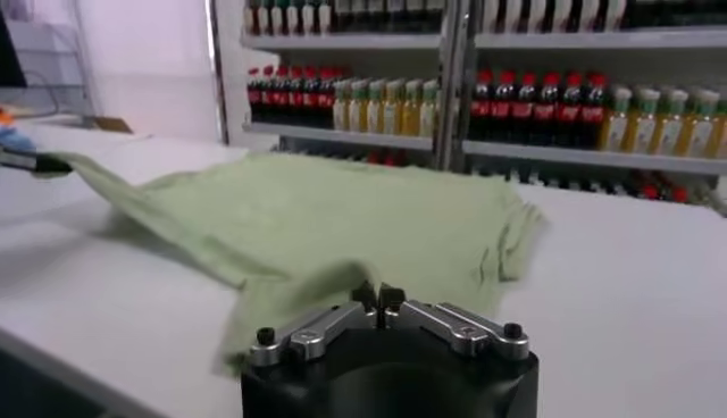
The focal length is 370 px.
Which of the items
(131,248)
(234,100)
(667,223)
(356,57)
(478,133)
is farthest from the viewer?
(234,100)

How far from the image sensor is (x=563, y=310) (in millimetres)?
313

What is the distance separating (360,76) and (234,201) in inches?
52.21

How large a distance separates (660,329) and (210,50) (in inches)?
101.12

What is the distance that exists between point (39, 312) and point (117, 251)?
0.106 m

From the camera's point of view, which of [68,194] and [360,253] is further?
[68,194]

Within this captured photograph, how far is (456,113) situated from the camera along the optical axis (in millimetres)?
1260

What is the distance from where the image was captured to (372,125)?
148.8cm

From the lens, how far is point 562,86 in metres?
1.249

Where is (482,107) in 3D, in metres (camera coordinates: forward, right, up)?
(1.319, 0.407, 0.367)

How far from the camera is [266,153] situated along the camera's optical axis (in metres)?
0.853

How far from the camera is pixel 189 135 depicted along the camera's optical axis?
2590 millimetres

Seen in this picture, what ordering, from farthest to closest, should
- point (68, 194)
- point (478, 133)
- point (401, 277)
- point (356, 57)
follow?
point (356, 57)
point (478, 133)
point (68, 194)
point (401, 277)

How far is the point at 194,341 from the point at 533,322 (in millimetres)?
265

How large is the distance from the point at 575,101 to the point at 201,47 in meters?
2.150

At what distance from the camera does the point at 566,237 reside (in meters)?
0.449

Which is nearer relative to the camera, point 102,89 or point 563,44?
point 563,44

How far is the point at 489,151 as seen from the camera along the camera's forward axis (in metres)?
1.341

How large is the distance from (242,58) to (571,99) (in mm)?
1876

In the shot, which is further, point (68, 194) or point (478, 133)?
point (478, 133)

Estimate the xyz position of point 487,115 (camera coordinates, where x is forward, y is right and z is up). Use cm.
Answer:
(132.5, 42.9, 34.0)

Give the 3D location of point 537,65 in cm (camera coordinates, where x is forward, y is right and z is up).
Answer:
(147.1, 67.8, 57.8)

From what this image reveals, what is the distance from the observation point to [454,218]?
495 millimetres
